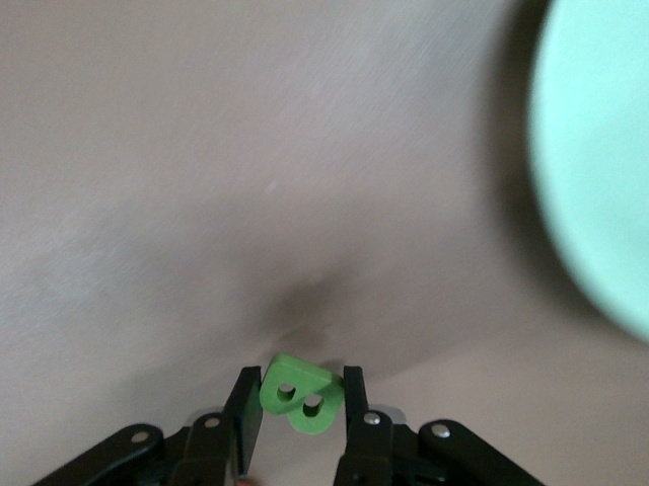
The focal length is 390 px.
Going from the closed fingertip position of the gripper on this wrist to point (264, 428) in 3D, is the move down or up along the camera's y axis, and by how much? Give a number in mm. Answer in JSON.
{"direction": "down", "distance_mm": 25}

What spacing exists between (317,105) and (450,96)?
5.2cm

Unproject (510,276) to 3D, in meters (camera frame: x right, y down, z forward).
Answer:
(0.079, 0.014, 0.168)

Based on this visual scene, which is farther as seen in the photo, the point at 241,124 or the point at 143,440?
the point at 241,124

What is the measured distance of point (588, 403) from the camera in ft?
0.596

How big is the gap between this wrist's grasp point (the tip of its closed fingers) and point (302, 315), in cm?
3.0

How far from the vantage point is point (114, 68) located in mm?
148

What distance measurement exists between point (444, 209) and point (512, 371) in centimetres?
8.2

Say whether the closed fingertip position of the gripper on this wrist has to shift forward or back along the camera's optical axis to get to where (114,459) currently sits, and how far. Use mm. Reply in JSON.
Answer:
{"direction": "back", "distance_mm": 65}

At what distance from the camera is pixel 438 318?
0.562 ft

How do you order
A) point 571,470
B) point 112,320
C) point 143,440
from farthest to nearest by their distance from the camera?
point 571,470 > point 112,320 > point 143,440

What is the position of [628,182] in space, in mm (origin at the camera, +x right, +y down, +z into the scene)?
(122, -25, 158)

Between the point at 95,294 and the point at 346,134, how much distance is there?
124 mm

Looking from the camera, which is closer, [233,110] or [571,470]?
[233,110]

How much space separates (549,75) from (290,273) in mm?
117

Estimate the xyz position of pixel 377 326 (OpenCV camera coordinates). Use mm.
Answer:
(22, 36, 172)

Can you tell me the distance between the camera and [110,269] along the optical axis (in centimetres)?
16.3

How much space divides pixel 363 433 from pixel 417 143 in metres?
0.108

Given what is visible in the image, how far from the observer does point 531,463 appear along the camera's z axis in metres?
0.188

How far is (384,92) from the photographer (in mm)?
153

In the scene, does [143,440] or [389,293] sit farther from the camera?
[389,293]

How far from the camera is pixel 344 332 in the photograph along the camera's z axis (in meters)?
0.172

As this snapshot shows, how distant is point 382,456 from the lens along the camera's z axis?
0.093m

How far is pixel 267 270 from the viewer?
0.542ft

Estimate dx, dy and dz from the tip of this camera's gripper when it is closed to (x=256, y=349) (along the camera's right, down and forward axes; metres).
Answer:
(-0.020, -0.014, 0.008)

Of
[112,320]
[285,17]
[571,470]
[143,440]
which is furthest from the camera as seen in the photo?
[571,470]
